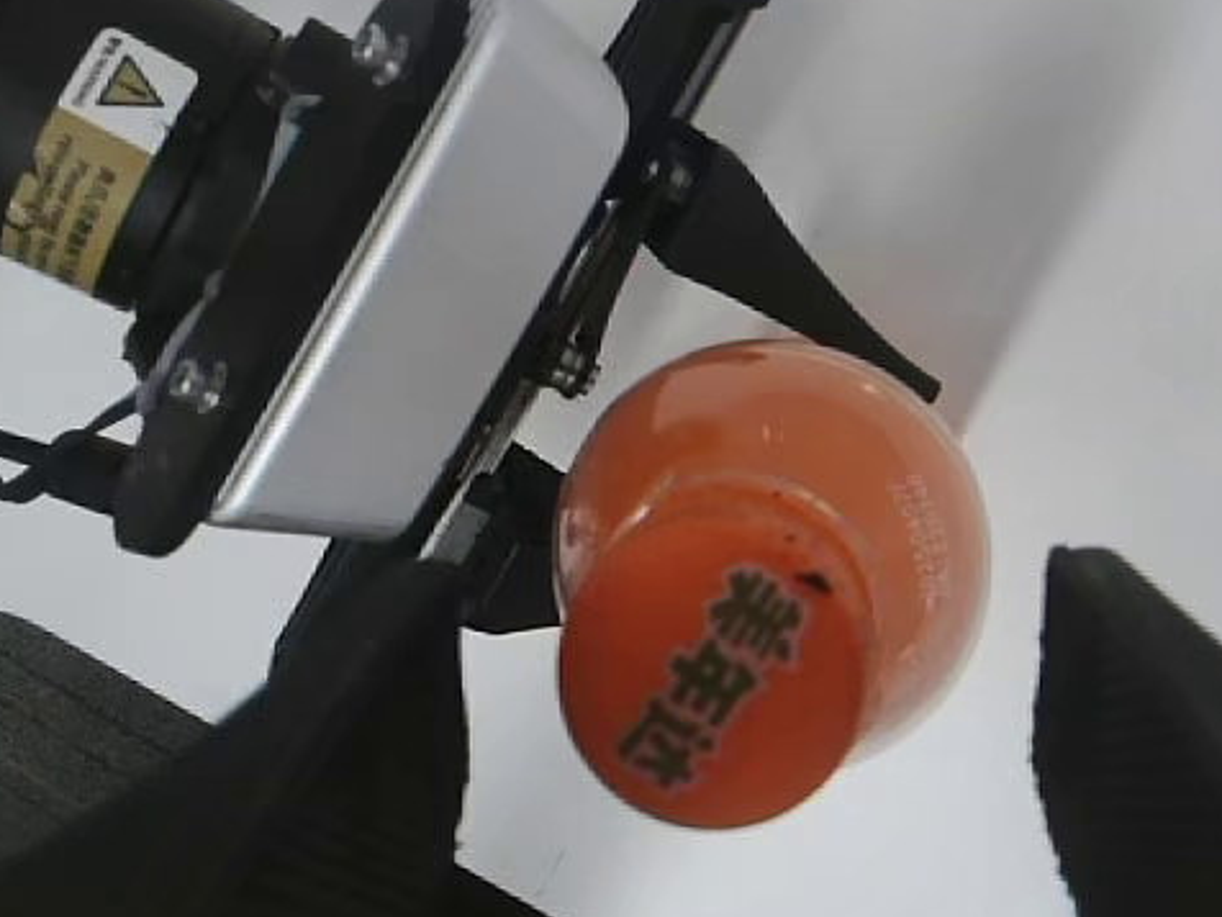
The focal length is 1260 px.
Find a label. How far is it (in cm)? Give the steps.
Pixel: (127, 93)
Edge pixels: (39, 269), (150, 46)
Span in pixels = √((150 − 39)² + (269 − 46)²) = 249 px
True span ≈ 4.1 cm
Depth = focal length × true span ÷ span in pixels = 1260 × 4.1 ÷ 249 = 20.7 cm
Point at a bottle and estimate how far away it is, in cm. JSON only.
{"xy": [776, 548], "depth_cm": 11.6}
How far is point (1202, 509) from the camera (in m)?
0.337
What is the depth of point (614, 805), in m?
0.360
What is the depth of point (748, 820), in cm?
11.6
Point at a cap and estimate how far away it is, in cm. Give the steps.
Pixel: (714, 658)
Edge pixels: (714, 515), (714, 825)
Span in pixels = 825 − 515 = 310 px
True span ≈ 2.8 cm
Depth = focal length × true span ÷ span in pixels = 1260 × 2.8 ÷ 310 = 11.4 cm
